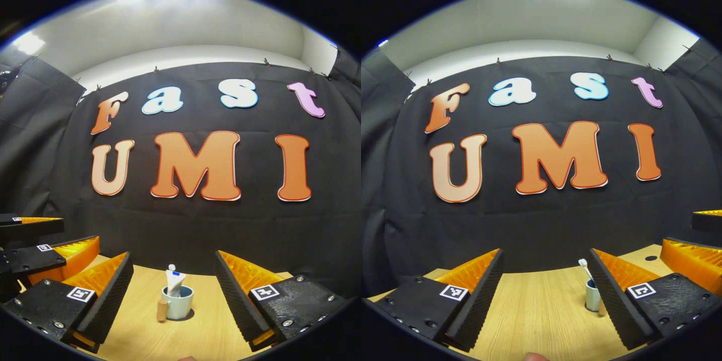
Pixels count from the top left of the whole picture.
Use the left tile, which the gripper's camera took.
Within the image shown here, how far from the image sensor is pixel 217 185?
1.948 feet

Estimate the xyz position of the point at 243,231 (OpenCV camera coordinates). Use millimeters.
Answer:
(242, 219, 552)

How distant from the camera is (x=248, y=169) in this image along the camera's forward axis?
0.568 meters

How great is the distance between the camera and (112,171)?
74.9cm

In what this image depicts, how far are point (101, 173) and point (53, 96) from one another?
0.726m

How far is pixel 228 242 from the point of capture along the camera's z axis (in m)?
0.564

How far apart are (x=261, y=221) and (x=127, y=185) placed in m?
0.596

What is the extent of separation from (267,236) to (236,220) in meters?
0.156

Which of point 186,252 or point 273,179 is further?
point 186,252

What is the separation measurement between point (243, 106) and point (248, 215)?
519 millimetres

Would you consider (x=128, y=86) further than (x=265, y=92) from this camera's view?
Yes

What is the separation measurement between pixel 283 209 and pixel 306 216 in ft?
0.401

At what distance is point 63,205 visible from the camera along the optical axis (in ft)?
2.487

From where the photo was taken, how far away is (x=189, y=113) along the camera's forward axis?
0.681 m

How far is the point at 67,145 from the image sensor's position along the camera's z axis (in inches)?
32.36

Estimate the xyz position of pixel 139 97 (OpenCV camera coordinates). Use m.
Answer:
(-0.231, -0.549, 0.797)

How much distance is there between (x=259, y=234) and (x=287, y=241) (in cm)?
13.8

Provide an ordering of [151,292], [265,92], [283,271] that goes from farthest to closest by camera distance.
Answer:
[265,92]
[283,271]
[151,292]

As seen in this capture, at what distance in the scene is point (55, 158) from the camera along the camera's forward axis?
78.8 cm

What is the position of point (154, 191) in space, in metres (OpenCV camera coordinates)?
(-0.110, 0.053, 0.666)

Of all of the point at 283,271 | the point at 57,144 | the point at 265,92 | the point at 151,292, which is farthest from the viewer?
the point at 57,144

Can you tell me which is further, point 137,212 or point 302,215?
point 137,212

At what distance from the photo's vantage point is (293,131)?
0.525 metres
